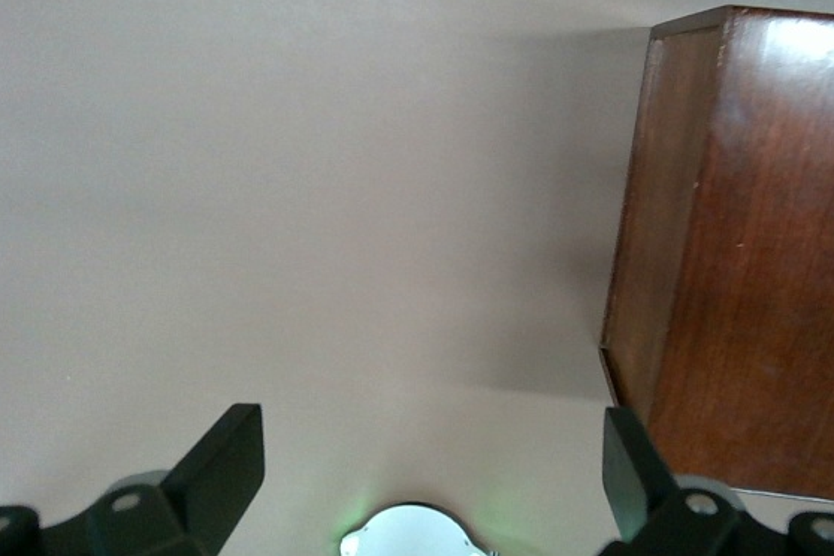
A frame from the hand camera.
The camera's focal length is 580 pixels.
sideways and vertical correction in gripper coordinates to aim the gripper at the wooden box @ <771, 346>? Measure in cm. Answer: right: 22.2 / down: 4.8
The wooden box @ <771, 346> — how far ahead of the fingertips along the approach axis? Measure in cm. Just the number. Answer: 23.7
